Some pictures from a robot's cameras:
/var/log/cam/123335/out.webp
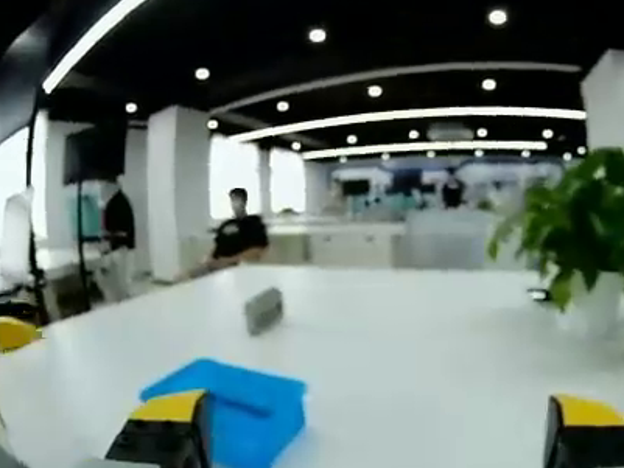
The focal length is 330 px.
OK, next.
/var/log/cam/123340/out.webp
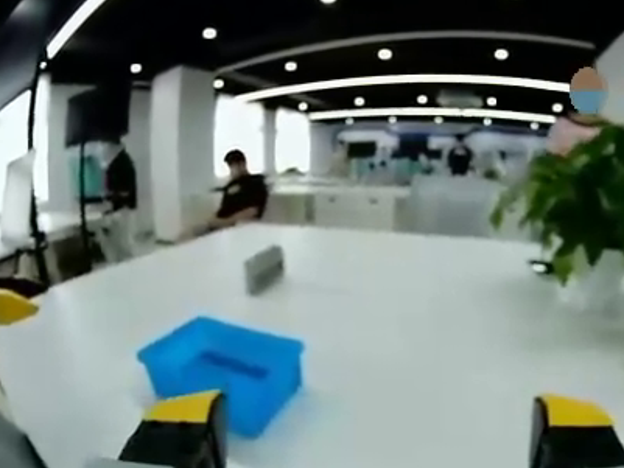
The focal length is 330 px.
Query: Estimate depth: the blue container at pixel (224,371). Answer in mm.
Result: Relative to the camera, the blue container at pixel (224,371) sits at a depth of 381 millimetres.
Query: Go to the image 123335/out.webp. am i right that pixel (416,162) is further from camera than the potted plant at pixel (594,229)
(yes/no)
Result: yes
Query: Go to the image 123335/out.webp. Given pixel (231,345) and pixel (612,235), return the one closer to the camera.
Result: Of pixel (612,235) and pixel (231,345), the one nearer the lens is pixel (612,235).
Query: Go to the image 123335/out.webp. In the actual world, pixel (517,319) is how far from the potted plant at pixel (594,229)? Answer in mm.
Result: The 3D distance between pixel (517,319) and the potted plant at pixel (594,229) comes to 221 millimetres.
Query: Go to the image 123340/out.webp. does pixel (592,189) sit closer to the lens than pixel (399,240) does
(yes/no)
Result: yes
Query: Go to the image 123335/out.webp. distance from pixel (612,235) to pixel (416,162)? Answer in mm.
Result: The real-world distance between pixel (612,235) and pixel (416,162) is approximately 3727 millimetres.
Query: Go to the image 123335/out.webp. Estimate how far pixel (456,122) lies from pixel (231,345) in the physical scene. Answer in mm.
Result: The Euclidean distance from pixel (231,345) to pixel (456,122) measures 4073 millimetres.
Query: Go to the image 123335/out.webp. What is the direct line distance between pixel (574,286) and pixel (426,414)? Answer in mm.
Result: Pixel (426,414) lies at a distance from pixel (574,286) of about 319 millimetres.
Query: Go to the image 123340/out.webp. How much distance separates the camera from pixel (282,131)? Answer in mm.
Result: From the lens, pixel (282,131) is about 5322 millimetres away.
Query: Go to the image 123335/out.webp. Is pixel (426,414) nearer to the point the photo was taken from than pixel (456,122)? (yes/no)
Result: yes
